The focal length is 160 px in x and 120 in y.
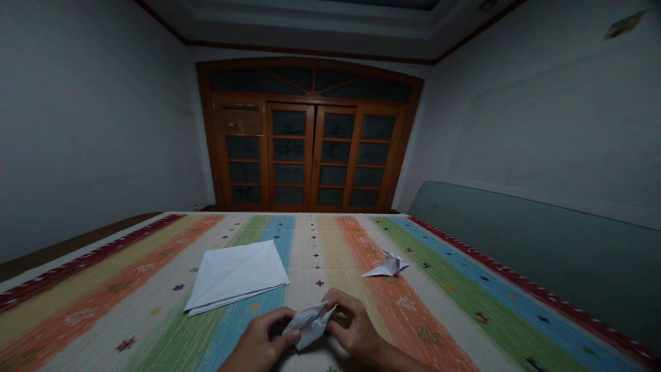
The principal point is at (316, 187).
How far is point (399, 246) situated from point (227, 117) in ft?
7.64

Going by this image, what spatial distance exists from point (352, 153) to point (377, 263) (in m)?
1.94

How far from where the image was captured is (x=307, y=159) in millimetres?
2204

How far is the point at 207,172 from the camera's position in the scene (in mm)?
2188

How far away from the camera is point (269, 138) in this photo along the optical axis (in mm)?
2074

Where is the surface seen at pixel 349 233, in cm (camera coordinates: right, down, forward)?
(14.4, 27.0, 70.3)

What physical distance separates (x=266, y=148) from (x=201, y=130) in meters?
0.81

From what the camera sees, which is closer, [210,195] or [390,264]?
[390,264]

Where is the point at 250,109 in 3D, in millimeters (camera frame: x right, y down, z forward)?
(-772, -1196, 1874)

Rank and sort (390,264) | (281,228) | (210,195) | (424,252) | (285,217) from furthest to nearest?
1. (210,195)
2. (285,217)
3. (281,228)
4. (424,252)
5. (390,264)

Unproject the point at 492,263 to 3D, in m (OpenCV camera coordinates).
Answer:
(0.624, 0.358, 0.567)

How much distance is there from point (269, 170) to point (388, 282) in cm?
212.4

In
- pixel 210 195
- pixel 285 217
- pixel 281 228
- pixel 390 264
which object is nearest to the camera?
pixel 390 264

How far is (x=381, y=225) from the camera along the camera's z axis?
0.81 m

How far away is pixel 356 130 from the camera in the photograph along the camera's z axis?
201.3 cm

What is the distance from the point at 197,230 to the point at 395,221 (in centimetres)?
95.3

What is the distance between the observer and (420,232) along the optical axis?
0.75 meters

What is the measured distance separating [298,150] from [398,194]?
1.70 metres

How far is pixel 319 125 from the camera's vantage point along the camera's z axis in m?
2.03

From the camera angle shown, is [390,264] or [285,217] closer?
[390,264]

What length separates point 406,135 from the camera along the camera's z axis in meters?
2.07

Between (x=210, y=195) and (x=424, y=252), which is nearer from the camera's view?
(x=424, y=252)

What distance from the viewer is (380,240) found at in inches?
25.94
